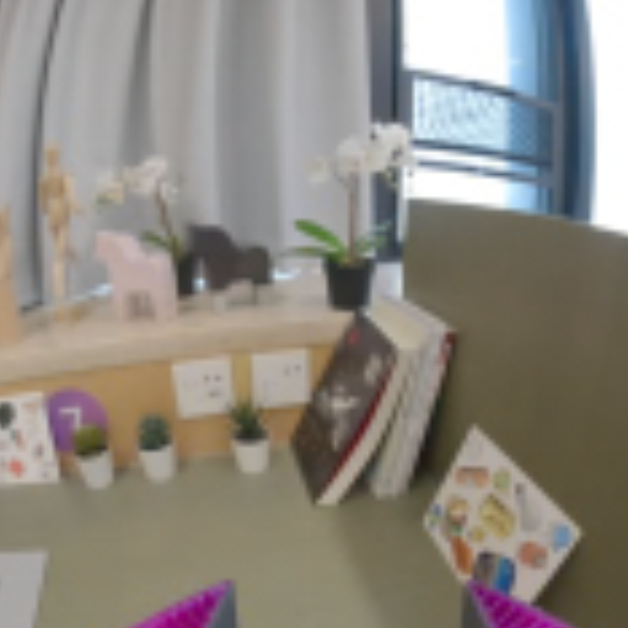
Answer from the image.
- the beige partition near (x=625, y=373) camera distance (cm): 29.6
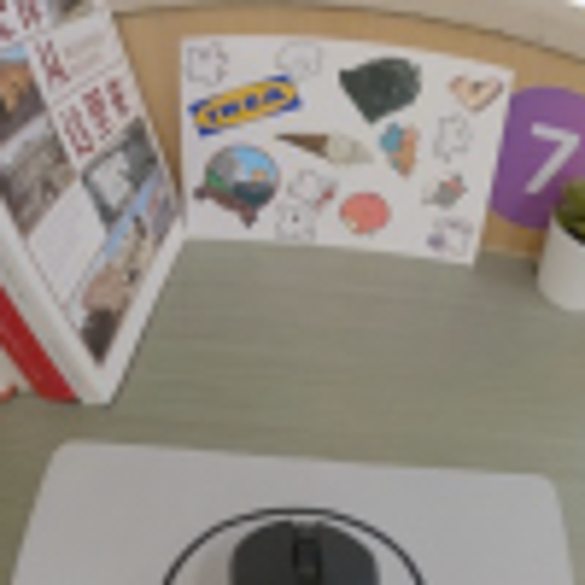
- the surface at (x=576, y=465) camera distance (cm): 23.2
